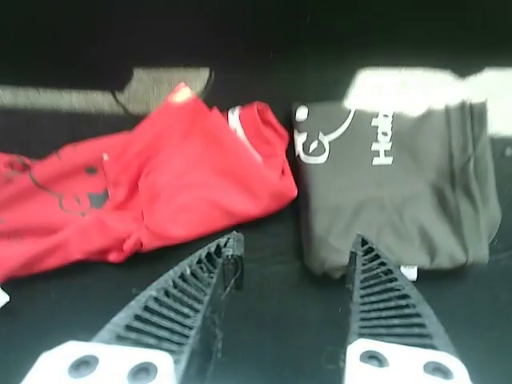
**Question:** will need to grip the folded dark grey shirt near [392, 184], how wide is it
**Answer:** Looks like 17.3 cm.

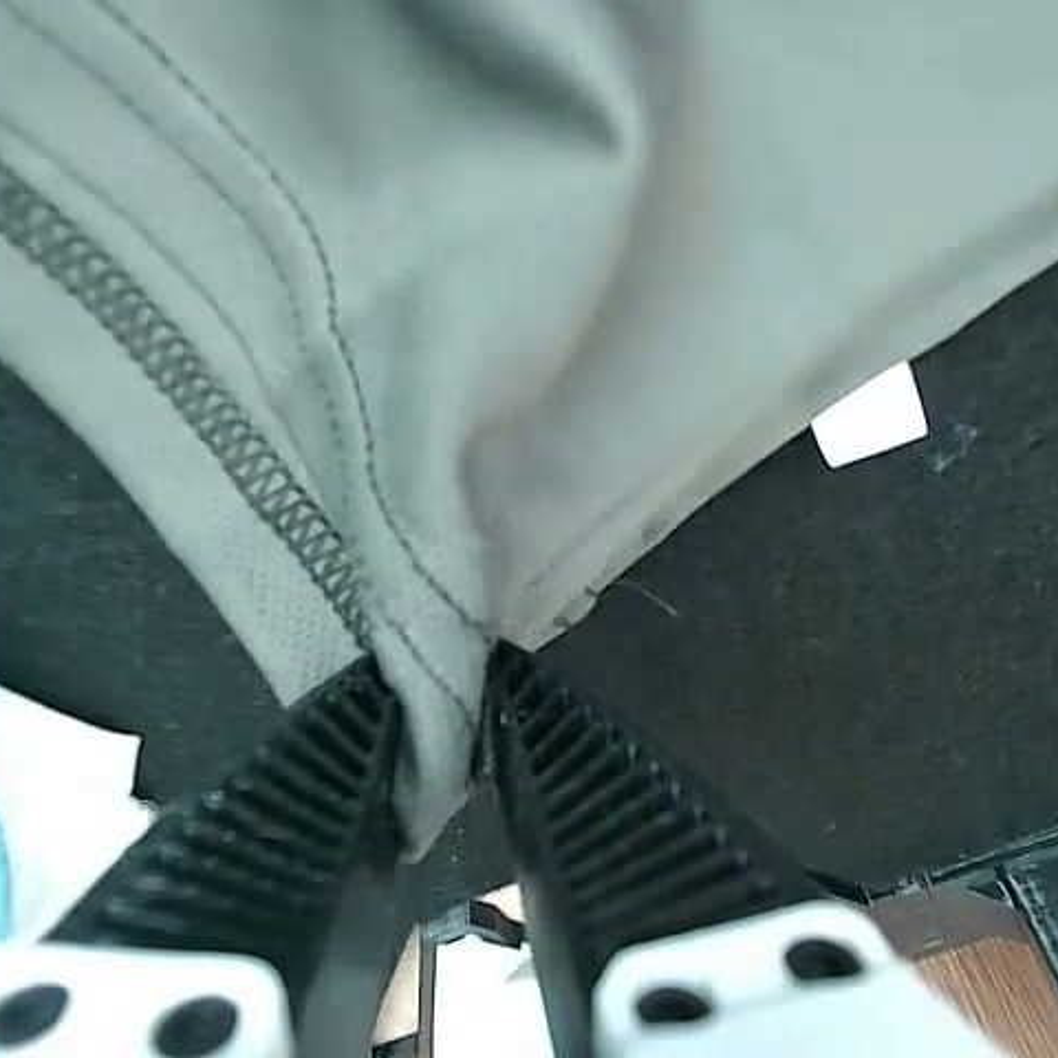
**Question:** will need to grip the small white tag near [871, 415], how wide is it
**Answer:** Looks like 1.6 cm.

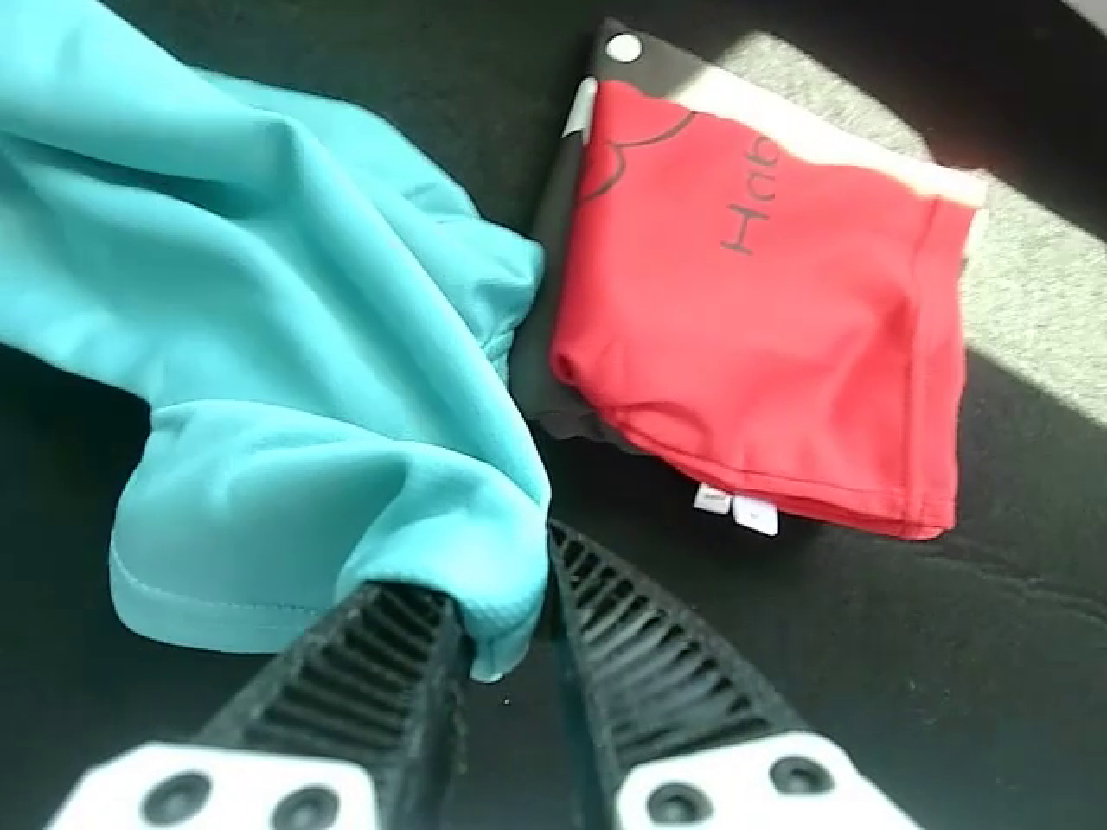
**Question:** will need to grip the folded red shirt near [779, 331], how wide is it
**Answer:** Looks like 16.8 cm.

